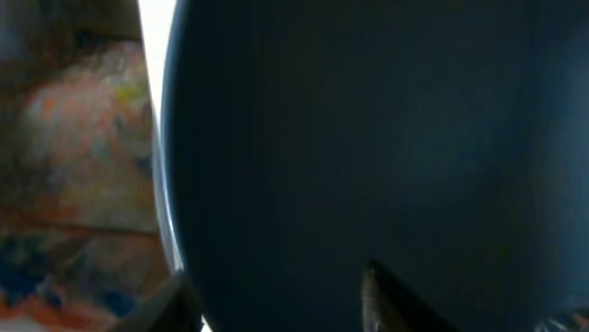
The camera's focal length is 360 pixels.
How far away from the viewer does the spot at x=51, y=18 sit? Report lengths in m.
2.09 meters.

Distance of the spot at x=120, y=77 from camera < 5 meters? True or false?
True.

Quick sanity check: the spot at x=199, y=312 more than 0.04 meters out from the camera? True or false?
True.

between the spot at x=37, y=83 and the spot at x=144, y=204 which is further from camera
The spot at x=37, y=83.

The spot at x=143, y=108: less than 6 meters from camera? True or false?
True.

